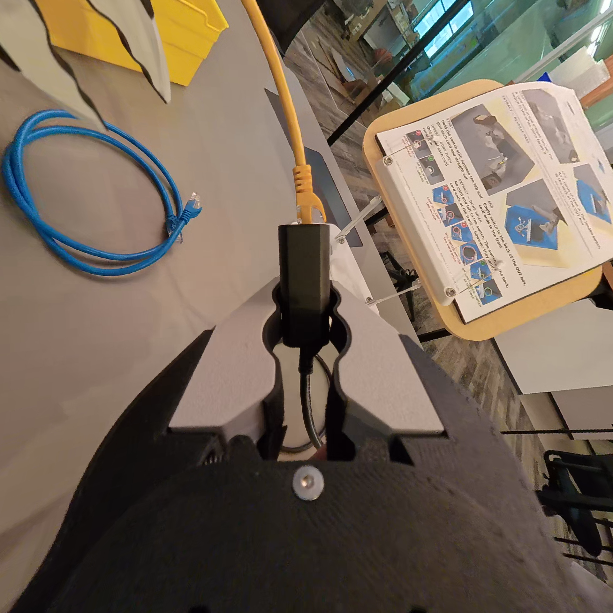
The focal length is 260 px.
Estimate the distance that separates pixel (428, 563) and pixel (418, 263). Measure in inches.
14 inches.
How far does pixel (589, 600) lie from the point of view of this shot? Measure in inches.
80 inches.
Distance between pixel (42, 56) and pixel (49, 286) please
Measure in inches.
6 inches.
Looking at this photo, is pixel (42, 56) farther from the camera than pixel (83, 30)?
No.
Find the distance between pixel (320, 389) and pixel (589, 600). Measure in inches.
140 inches.
From this vantage point, how far off is pixel (418, 263)? Measure in inches.
14 inches.
Who's farther from the camera here, pixel (320, 389) or pixel (49, 286)?
Pixel (320, 389).
